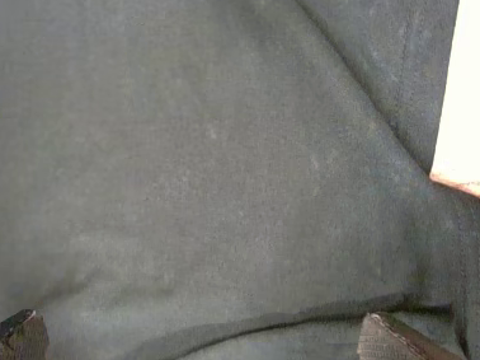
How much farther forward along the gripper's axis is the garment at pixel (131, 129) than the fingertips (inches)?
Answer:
~7.1 inches.
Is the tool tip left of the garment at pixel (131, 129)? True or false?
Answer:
False.
